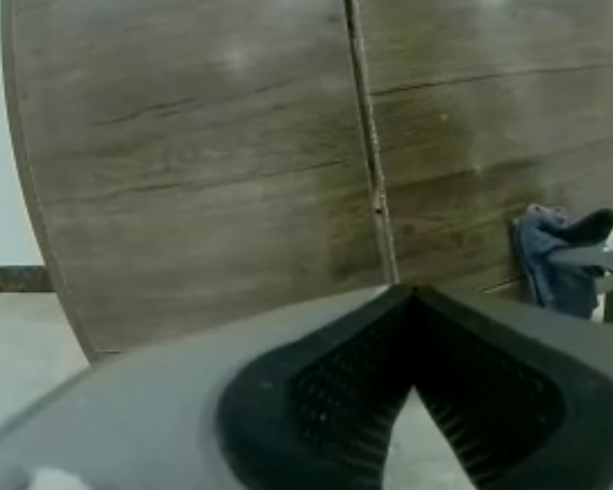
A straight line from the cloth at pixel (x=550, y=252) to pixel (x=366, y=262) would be 0.206 m long.
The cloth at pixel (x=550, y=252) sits 0.327 m from the camera.
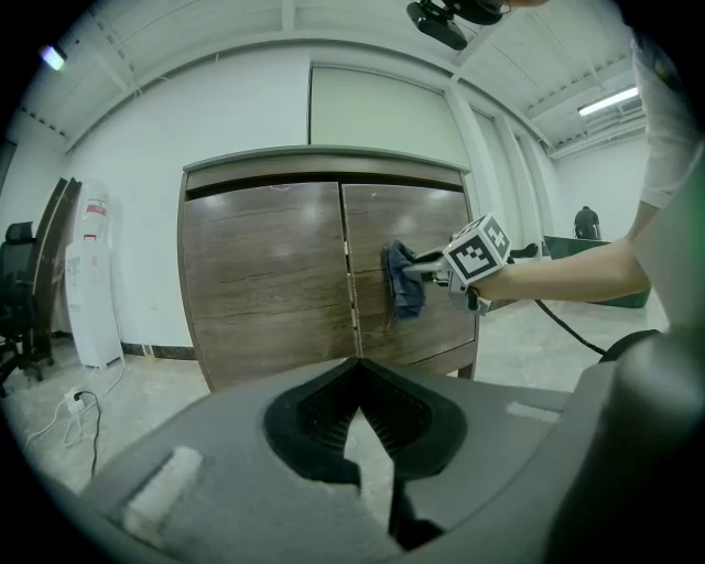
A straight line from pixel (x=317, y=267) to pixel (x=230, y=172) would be 0.289 m long.
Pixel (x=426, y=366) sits 0.387 m from the camera.
